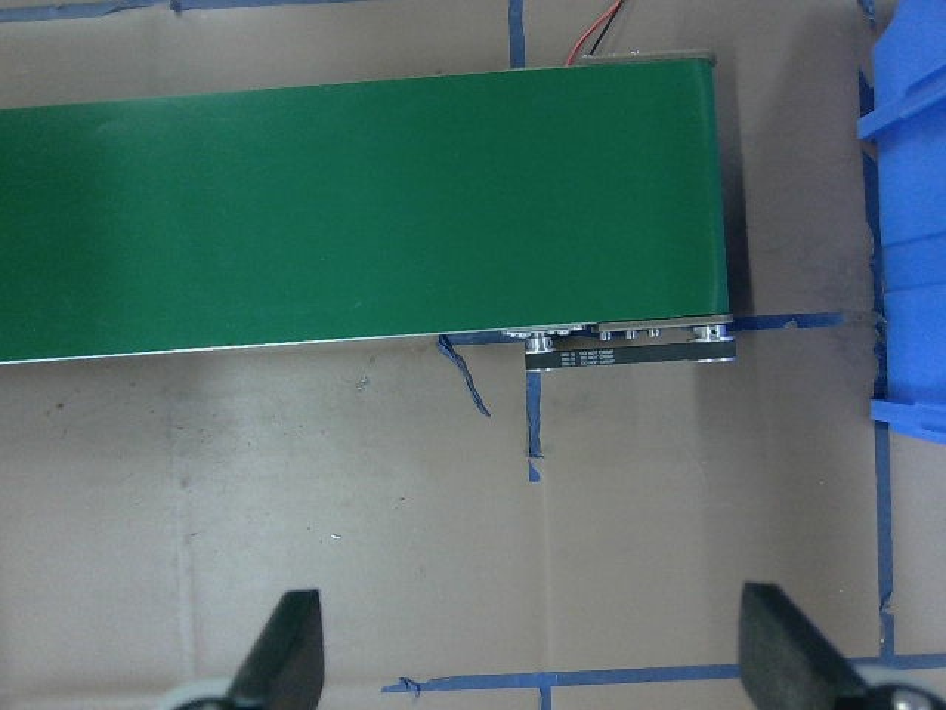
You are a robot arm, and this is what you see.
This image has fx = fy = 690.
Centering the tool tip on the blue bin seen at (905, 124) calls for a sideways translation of 0.255m to the right.
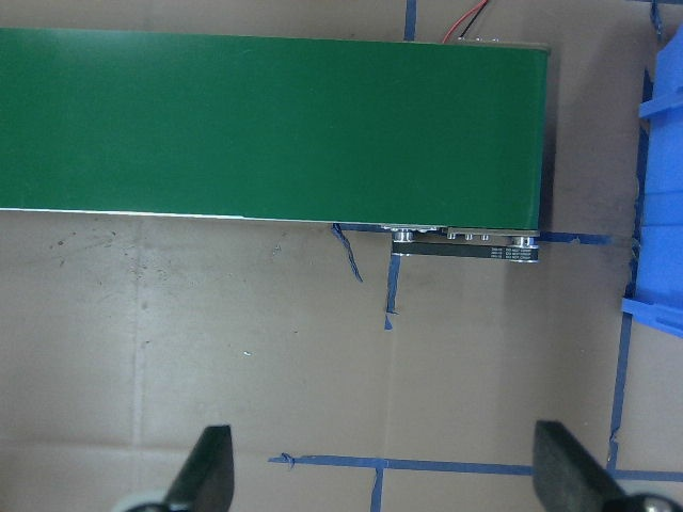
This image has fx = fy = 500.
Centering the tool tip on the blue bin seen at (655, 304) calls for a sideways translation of 0.267m to the right.
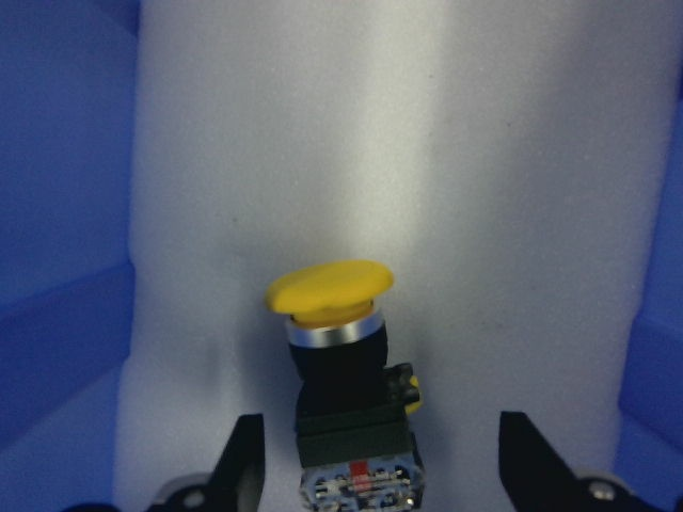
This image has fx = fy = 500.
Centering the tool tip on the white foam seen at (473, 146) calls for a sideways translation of 0.031m to the right.
